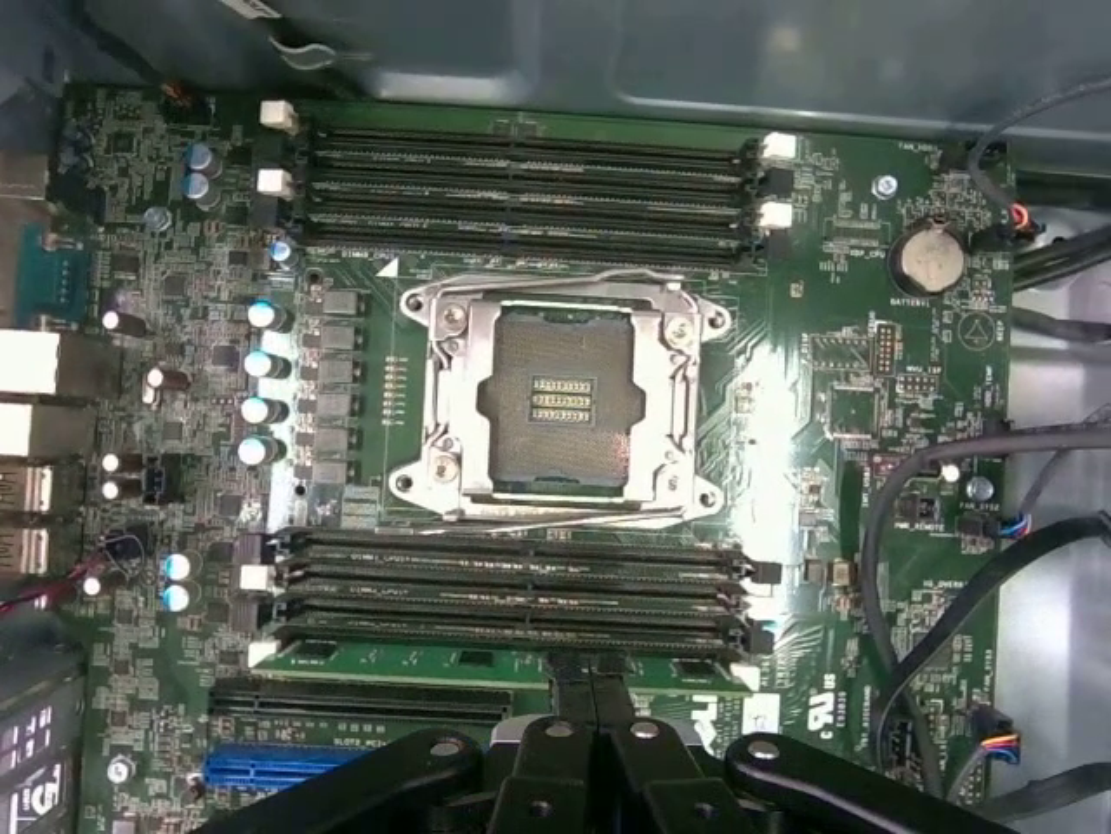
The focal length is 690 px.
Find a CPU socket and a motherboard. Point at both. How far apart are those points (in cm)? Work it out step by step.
CPU socket: at (561, 383), depth ≈ 21.1 cm
Motherboard: at (504, 400), depth ≈ 21.0 cm
Gap in the image plane ≈ 1.8 cm
Depth gap = 21.1 - 21.0 = 0.1 cm
Total distance = √(gap in the image plane² + depth gap²) = √(1.8² + 0.1²) = 1.8 cm
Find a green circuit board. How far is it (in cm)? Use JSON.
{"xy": [839, 372], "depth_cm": 21.6}
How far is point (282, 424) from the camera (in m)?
0.21
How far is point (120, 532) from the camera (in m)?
0.20
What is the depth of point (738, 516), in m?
0.21
